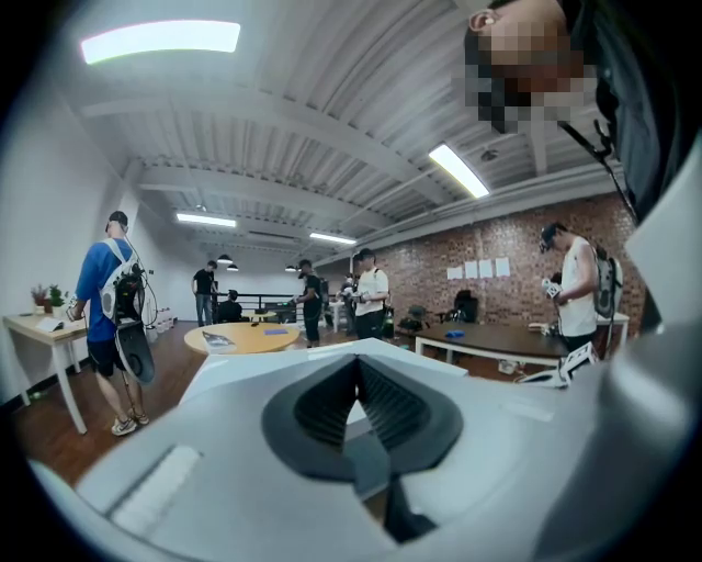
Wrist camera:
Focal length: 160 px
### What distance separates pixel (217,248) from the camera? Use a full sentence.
In this image, the depth of pixel (217,248) is roughly 417.5 centimetres.

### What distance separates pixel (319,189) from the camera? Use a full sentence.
In this image, the depth of pixel (319,189) is roughly 279.4 centimetres.

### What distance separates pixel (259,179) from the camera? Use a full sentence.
In this image, the depth of pixel (259,179) is roughly 232.8 centimetres.

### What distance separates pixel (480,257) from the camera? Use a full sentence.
In this image, the depth of pixel (480,257) is roughly 242.2 centimetres.

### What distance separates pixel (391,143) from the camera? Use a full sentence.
In this image, the depth of pixel (391,143) is roughly 172.7 centimetres.

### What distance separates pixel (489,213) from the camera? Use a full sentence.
In this image, the depth of pixel (489,213) is roughly 224.2 centimetres.

